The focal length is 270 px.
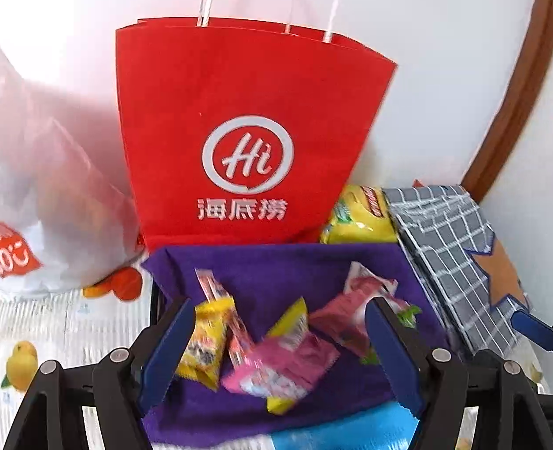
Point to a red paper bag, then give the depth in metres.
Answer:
(241,135), 0.222 metres

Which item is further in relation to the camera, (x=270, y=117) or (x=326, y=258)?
(x=326, y=258)

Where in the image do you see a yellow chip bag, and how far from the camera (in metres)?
(355, 214), 0.388 metres

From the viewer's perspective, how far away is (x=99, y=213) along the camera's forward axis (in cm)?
24.0

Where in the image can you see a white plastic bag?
[12,170]

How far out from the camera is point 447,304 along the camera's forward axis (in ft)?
0.981

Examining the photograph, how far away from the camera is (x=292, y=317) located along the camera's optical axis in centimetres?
22.9

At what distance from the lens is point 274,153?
244mm

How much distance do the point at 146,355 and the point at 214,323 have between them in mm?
167

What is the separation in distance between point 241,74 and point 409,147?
38.3cm

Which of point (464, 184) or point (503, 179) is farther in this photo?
point (464, 184)

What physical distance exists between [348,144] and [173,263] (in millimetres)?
229

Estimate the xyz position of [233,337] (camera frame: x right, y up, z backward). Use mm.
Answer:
(-44, -112, -252)

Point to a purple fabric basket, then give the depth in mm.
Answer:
[285, 271], 338 mm

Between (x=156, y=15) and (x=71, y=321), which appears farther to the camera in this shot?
(x=71, y=321)

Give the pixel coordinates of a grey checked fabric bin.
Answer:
(448, 249)

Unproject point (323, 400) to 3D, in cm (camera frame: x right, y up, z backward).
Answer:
(4.8, -18.1, -23.5)

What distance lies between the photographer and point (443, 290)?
0.307 metres

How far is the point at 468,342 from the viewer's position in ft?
0.869

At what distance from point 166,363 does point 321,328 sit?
234 millimetres

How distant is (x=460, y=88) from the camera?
37.1 centimetres

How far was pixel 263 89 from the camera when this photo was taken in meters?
0.194
